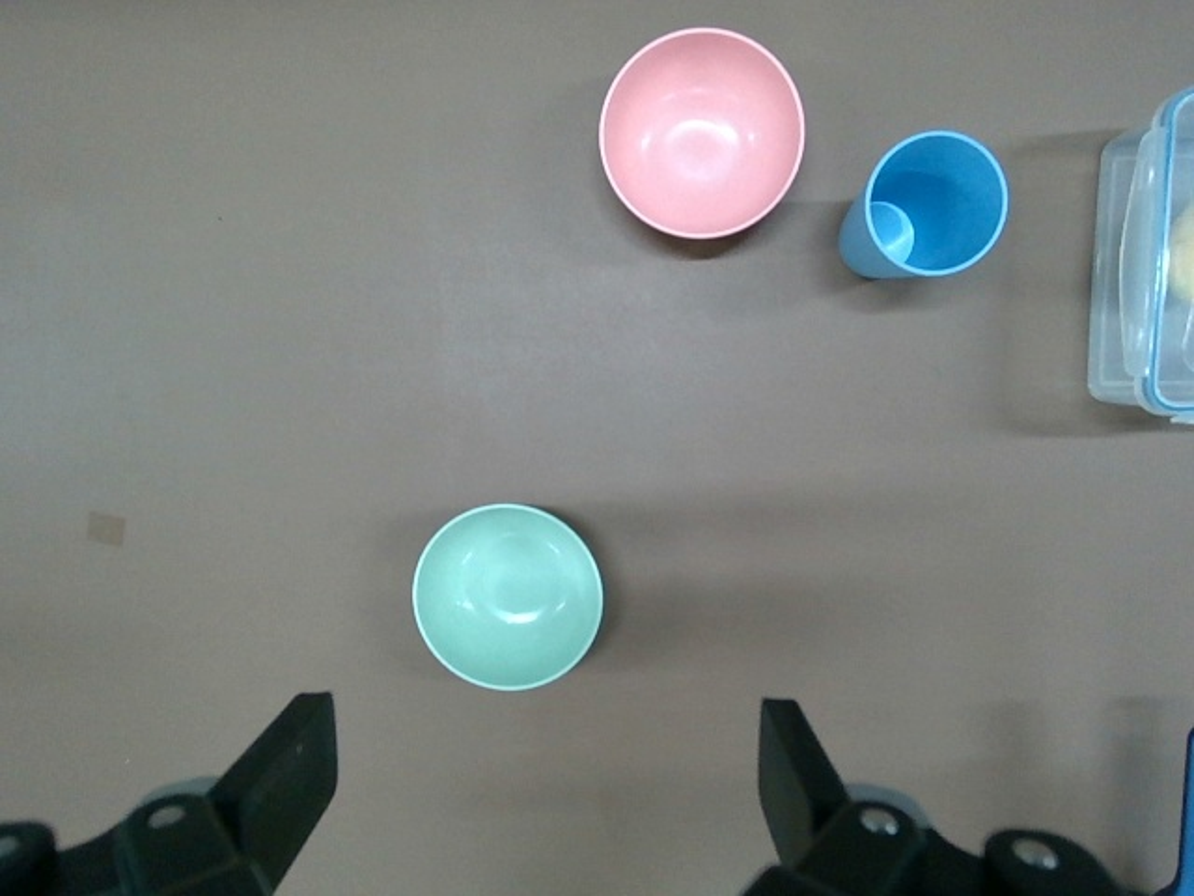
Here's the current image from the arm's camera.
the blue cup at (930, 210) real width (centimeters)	9
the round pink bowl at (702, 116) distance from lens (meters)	0.51
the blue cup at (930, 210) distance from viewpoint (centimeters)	49
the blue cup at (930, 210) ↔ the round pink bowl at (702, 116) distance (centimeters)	17
